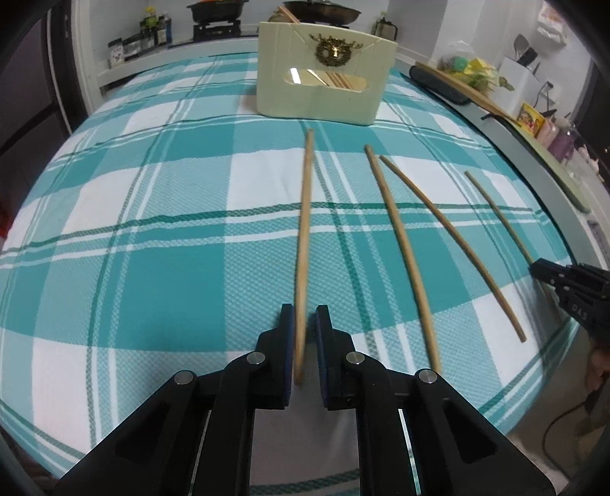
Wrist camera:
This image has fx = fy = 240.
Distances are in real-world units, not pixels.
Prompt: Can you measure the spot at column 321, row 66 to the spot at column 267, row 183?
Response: 15.5 centimeters.

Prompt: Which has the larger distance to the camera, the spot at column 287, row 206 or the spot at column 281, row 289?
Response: The spot at column 287, row 206.

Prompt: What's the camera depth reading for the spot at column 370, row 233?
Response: 16.5 centimeters.

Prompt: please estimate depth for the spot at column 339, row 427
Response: 9.2 centimeters.

